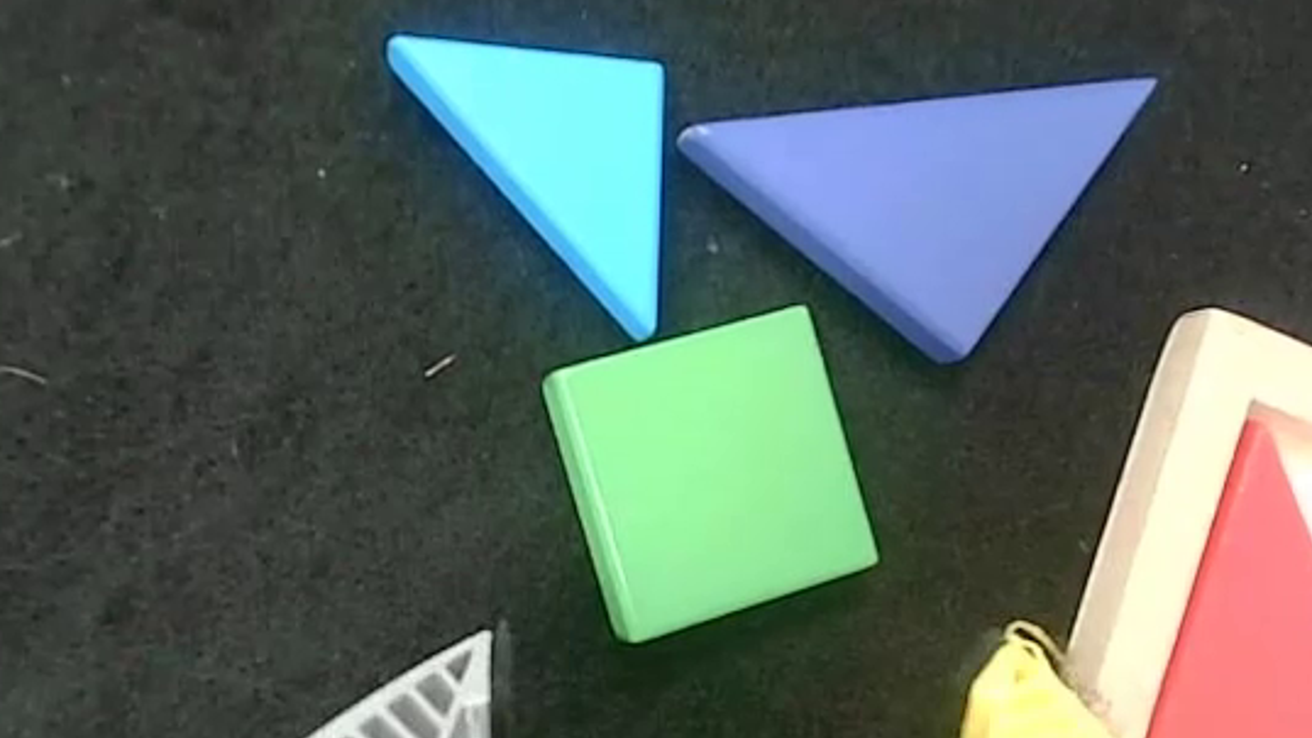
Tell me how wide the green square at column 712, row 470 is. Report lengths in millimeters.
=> 35 millimeters.
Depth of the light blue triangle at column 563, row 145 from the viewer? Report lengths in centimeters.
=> 13.6 centimeters.
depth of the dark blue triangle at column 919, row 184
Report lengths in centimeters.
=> 14.4 centimeters.
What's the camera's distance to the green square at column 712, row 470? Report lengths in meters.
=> 0.139 meters.
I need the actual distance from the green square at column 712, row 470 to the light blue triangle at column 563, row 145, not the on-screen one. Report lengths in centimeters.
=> 4.4 centimeters.
